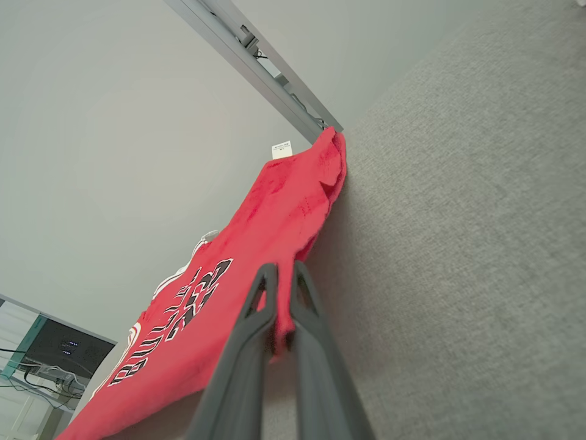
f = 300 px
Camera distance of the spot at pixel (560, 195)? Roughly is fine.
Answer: 12 cm
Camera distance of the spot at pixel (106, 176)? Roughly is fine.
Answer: 66 cm
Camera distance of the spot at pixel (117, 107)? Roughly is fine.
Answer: 58 cm
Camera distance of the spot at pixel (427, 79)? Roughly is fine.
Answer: 26 cm
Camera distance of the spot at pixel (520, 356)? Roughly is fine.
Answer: 10 cm
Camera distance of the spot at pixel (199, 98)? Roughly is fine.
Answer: 58 cm
